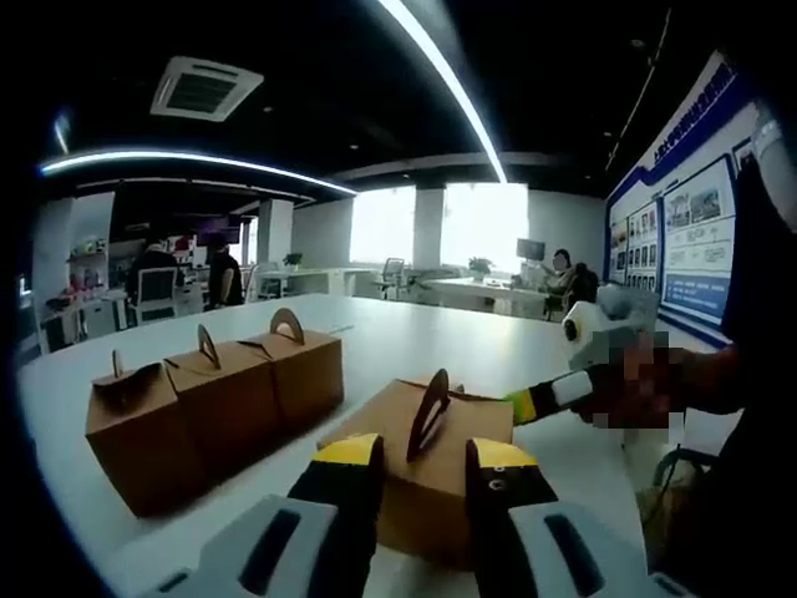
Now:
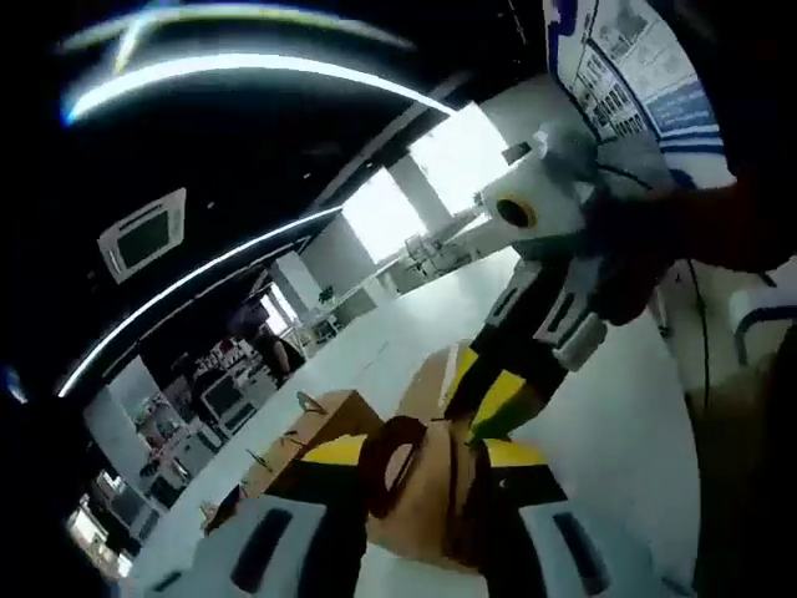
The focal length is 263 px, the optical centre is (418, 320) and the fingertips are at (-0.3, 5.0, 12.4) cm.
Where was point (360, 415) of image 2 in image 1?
[327, 364]
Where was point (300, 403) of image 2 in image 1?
[273, 322]
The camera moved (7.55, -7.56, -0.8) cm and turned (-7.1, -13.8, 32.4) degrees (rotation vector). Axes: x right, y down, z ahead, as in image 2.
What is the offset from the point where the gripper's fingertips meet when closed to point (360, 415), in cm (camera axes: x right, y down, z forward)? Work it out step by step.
Match in image 1: (327, 364)
Lens distortion: small
Without the rotation = (327, 364) rotated by (7.1, 13.8, -32.4) degrees = (418, 354)
Shift in y = 354 − 415 = -61 px
Pixels from centre = 354 − 320 = 34 px
Depth = (focal length × move down − pixels from centre × move ahead) ÷ shift = (263 × (-7.56) − 34 × (-0.8)) ÷ (-61) = (-1988.28 − (-27.2)) ÷ (-61) = -1961.08 ÷ (-61) = 32.1 cm
Right of the camera ≈ -7.5 cm
Down from the camera ≈ 12.3 cm
From the fingertips = (right, down, depth) − fingertips = (-7.5, 12.3, 32.1) − (-0.3, 5.0, 12.4) = (-7.2, 7.3, 19.7) cm
Between the fingers? no
